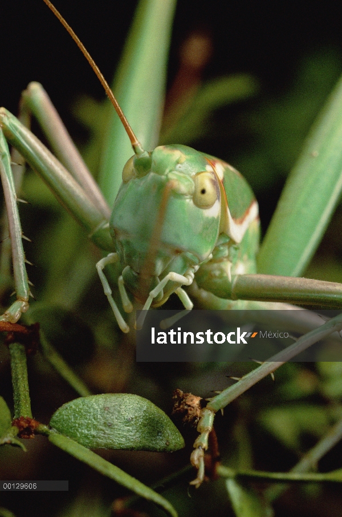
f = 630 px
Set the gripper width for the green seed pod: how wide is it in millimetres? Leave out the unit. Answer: 4
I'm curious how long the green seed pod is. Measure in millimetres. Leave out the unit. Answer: 11
